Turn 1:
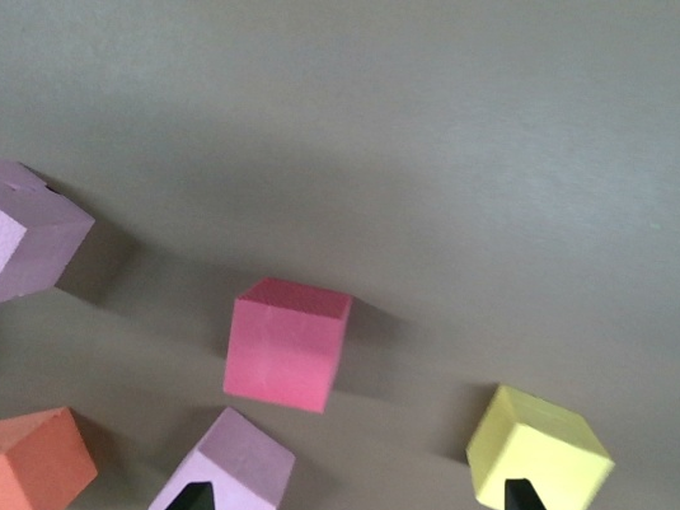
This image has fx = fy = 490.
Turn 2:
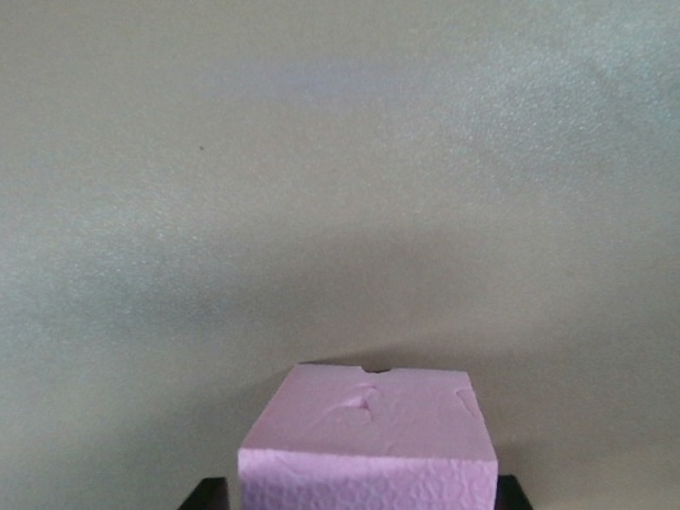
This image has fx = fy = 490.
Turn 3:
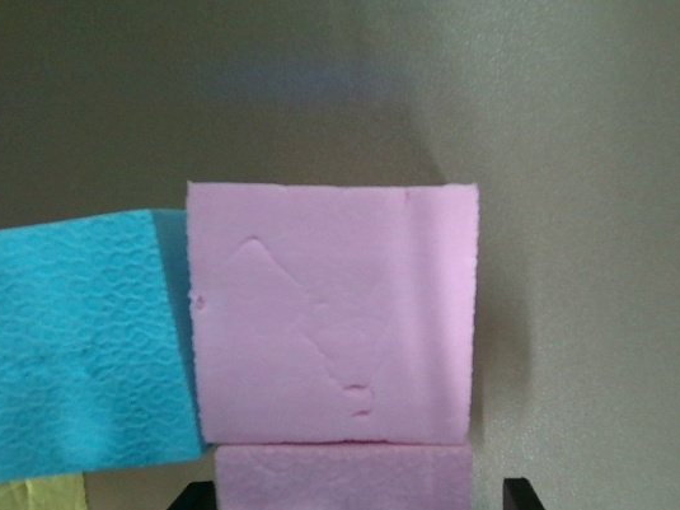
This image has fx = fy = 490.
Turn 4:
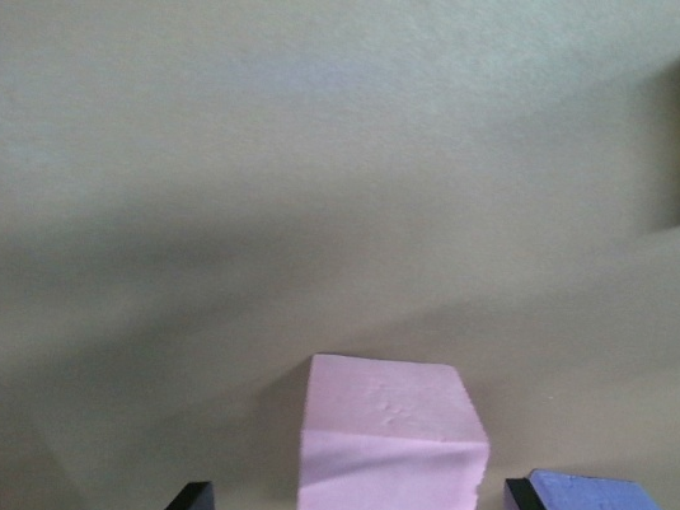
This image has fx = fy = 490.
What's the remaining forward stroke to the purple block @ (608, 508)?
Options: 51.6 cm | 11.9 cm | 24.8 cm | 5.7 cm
5.7 cm
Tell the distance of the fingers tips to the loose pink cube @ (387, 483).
0.9 cm
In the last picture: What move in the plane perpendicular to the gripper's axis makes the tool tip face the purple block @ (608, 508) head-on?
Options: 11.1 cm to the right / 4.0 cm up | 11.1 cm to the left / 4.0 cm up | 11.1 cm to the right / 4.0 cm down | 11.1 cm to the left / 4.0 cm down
11.1 cm to the right / 4.0 cm down
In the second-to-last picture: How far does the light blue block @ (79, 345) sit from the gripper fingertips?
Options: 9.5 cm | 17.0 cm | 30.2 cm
9.5 cm
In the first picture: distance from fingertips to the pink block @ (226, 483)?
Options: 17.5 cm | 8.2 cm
17.5 cm
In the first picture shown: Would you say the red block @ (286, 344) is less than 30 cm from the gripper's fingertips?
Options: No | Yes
Yes
